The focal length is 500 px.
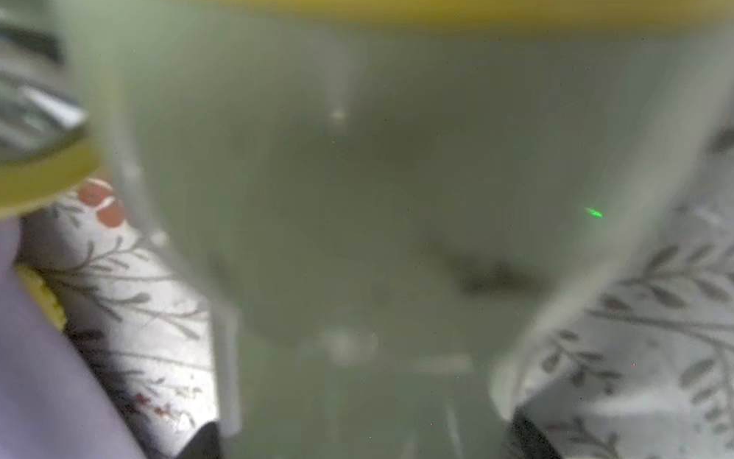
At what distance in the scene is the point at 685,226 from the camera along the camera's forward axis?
0.066m

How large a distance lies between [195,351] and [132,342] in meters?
0.015

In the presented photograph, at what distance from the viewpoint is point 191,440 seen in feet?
0.295

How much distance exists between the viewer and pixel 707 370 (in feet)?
0.258

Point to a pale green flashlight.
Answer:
(378, 194)

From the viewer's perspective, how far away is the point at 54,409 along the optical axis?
0.305 feet

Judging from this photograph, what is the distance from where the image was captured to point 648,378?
8.2 cm

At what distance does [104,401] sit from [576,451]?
0.312 feet

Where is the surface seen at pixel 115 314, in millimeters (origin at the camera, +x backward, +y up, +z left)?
(-106, -16, 52)

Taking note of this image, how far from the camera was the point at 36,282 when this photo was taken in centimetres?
9.6

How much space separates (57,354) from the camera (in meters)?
0.095

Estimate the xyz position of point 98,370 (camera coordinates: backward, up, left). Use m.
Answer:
(-0.119, -0.029, 0.062)

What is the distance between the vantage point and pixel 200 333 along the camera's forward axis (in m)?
0.103

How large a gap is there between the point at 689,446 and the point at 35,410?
0.112 metres
